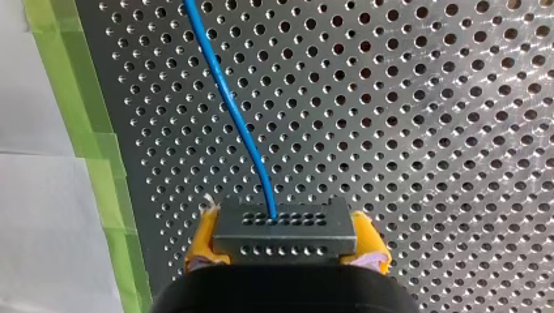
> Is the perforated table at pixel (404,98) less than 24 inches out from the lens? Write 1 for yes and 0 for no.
1
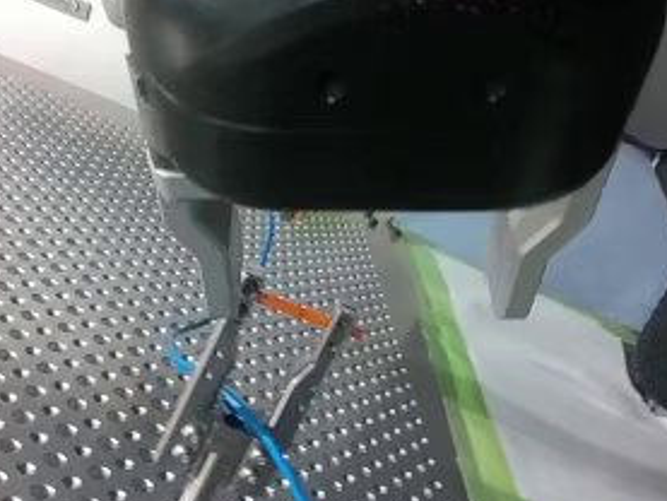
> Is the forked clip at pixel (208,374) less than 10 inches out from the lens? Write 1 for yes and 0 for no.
1
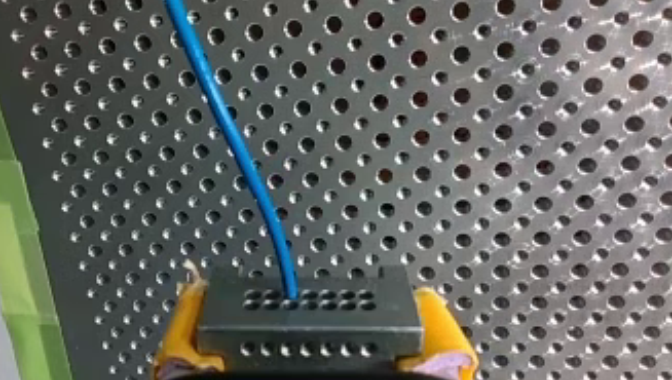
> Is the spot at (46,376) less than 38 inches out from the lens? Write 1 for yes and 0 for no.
1
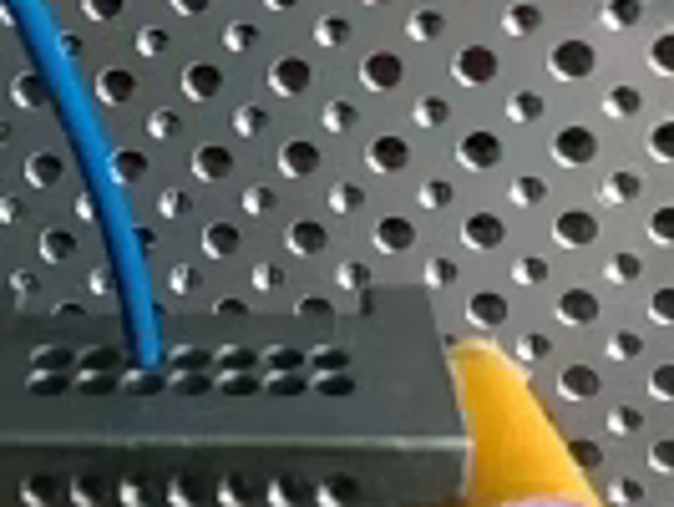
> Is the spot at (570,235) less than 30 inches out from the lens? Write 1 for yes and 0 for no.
1
